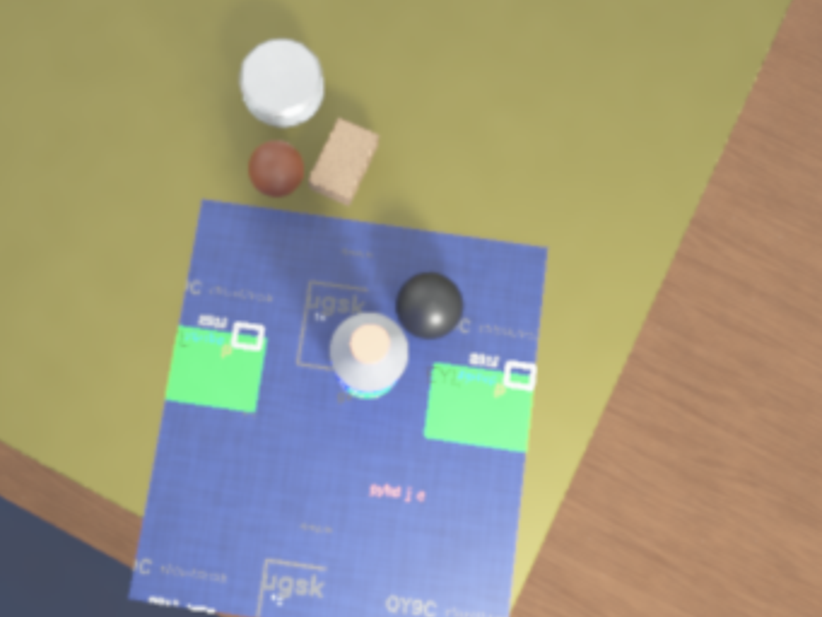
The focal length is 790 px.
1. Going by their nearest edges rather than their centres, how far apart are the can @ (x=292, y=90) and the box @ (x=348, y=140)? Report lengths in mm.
31 mm
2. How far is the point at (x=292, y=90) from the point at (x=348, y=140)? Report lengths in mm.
77 mm
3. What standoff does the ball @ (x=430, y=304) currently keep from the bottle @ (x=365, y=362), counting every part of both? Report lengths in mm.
15 mm
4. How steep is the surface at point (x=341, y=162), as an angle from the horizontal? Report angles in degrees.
0°
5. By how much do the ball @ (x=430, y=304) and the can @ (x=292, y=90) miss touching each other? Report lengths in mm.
206 mm
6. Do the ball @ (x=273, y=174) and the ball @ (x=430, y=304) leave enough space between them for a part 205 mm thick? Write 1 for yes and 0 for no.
0
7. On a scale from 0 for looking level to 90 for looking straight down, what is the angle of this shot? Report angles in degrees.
80°
